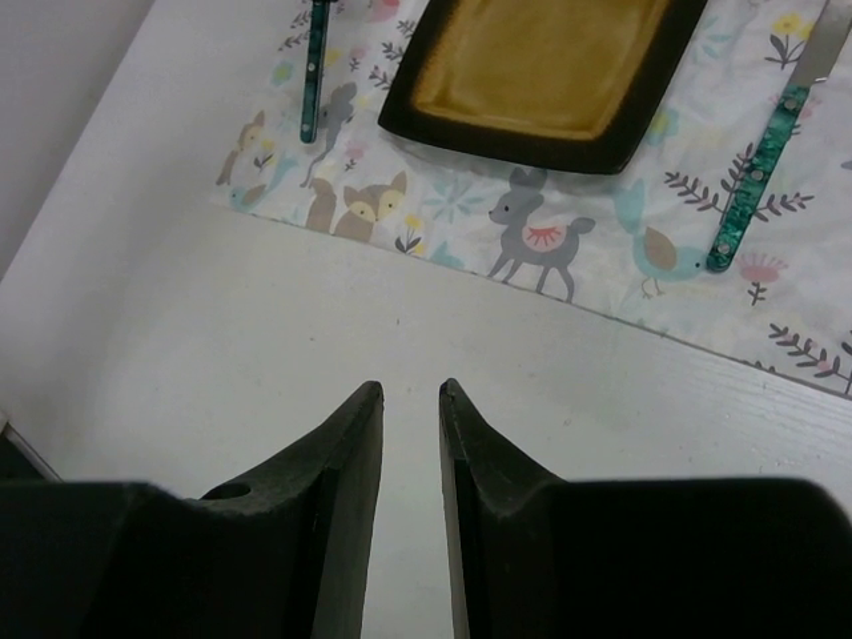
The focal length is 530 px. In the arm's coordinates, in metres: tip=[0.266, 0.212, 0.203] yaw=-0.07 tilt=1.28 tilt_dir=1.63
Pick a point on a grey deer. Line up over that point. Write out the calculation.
Grey deer: at (551, 246)
Going straight down, the gripper lands at: (551, 460)
Error right in the image ≈ 0.015 m
Error up in the image ≈ 0.128 m
Image right, in the arm's axes = (cos(yaw), sin(yaw)) = (cos(-0.07), sin(-0.07)) = (0.998, -0.070)
Image up, in the arm's axes = (-sin(yaw), cos(yaw)) = (0.070, 0.998)
Move = error right * image right + error up * image up = 0.015 * (0.998, -0.070) + 0.128 * (0.070, 0.998) = (0.024, 0.127) m
Target = tip + move = (0.266, 0.212) + (0.024, 0.127) = (0.290, 0.339) m
Distance to move = sqrt(0.024^2 + 0.127^2) = 0.129 m
Lined up to begin with (within 0.02 m)? 0.129 >= 0.02, so no
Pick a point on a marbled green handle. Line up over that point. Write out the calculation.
Marbled green handle: at (779, 132)
Going straight down, the gripper lands at: (551, 460)
Error right in the image ≈ 0.148 m
Error up in the image ≈ 0.166 m
Image right, in the arm's axes = (cos(yaw), sin(yaw)) = (cos(-0.07), sin(-0.07)) = (0.998, -0.070)
Image up, in the arm's axes = (-sin(yaw), cos(yaw)) = (0.070, 0.998)
Move = error right * image right + error up * image up = 0.148 * (0.998, -0.070) + 0.166 * (0.070, 0.998) = (0.159, 0.155) m
Target = tip + move = (0.266, 0.212) + (0.159, 0.155) = (0.425, 0.367) m
Distance to move = sqrt(0.159^2 + 0.155^2) = 0.222 m
Lined up to begin with (within 0.02 m)? 0.222 >= 0.02, so no
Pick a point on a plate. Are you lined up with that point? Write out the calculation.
Plate: at (537, 83)
Going straight down, the gripper lands at: (551, 460)
Error right in the image ≈ 0.020 m (as if seen from straight overhead; perspective puts the point's pixel left of the landing spot)
Error up in the image ≈ 0.251 m
Image right, in the arm's axes = (cos(yaw), sin(yaw)) = (cos(-0.07), sin(-0.07)) = (0.998, -0.070)
Image up, in the arm's axes = (-sin(yaw), cos(yaw)) = (0.070, 0.998)
Move = error right * image right + error up * image up = 0.020 * (0.998, -0.070) + 0.251 * (0.070, 0.998) = (0.038, 0.249) m
Target = tip + move = (0.266, 0.212) + (0.038, 0.249) = (0.304, 0.461) m
Distance to move = sqrt(0.038^2 + 0.249^2) = 0.252 m
Lined up (within 0.02 m)? 0.252 >= 0.02, so no
